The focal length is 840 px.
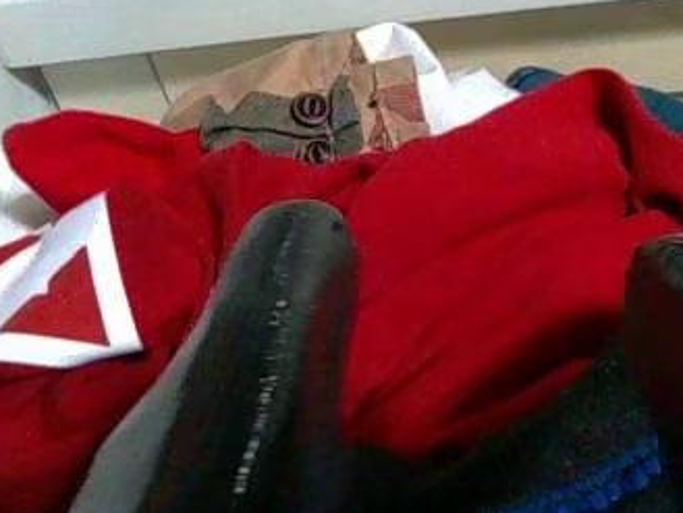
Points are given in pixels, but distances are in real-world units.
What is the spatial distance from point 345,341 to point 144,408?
0.093 feet

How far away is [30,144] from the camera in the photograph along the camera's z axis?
0.241 meters

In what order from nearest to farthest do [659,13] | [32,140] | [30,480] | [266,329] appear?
1. [266,329]
2. [30,480]
3. [32,140]
4. [659,13]

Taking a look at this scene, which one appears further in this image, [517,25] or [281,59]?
[517,25]

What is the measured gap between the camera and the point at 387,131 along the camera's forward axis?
0.822ft

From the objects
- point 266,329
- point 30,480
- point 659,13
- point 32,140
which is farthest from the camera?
point 659,13

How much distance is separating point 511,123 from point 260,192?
69 millimetres

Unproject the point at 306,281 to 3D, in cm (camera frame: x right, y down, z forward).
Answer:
(-0.3, 0.2, 8.1)

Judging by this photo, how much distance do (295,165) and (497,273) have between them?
0.192ft

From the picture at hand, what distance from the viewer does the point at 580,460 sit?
0.115m

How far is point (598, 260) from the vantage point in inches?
7.89

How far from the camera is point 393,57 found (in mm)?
277

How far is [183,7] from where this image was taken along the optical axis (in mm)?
392

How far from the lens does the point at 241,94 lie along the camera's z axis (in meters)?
0.253

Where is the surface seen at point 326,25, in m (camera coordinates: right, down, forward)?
(-0.007, -0.104, 0.374)

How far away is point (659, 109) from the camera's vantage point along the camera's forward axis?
277 mm

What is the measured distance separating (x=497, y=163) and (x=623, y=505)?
0.112 m

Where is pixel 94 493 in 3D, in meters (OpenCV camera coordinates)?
(-0.018, 0.017, 0.064)

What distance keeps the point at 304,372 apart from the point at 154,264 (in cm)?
13.4

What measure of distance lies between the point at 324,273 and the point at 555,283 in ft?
0.399

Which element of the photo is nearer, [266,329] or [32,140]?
[266,329]

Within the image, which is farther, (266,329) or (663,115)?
(663,115)

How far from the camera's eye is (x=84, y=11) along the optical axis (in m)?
0.398
